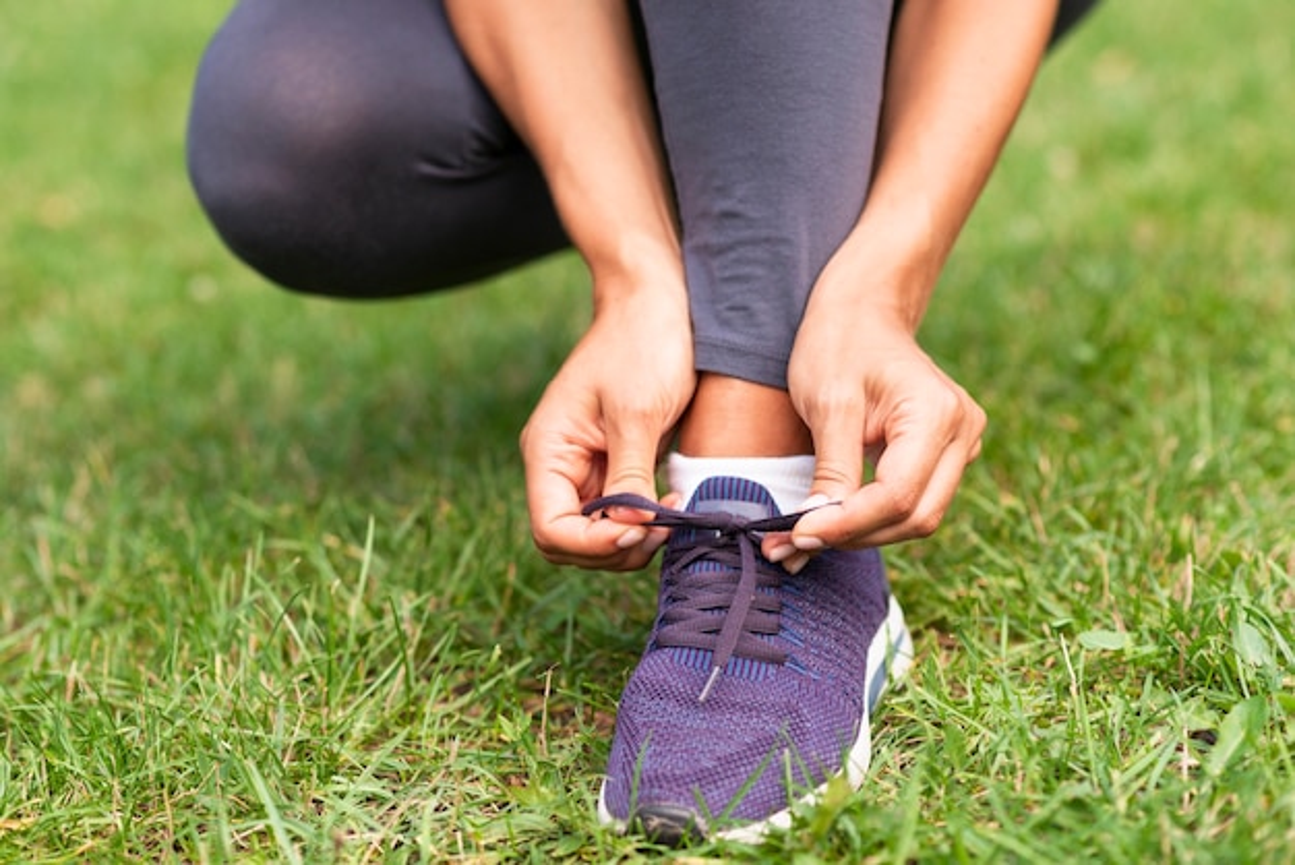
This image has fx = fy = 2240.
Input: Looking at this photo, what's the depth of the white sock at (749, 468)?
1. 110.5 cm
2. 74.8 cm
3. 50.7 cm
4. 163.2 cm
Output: 1.
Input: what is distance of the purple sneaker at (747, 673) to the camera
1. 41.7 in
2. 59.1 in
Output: 1.
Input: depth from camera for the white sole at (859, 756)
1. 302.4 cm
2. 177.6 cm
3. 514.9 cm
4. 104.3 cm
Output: 4.
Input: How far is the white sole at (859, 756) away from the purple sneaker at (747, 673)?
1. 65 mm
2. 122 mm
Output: 1.
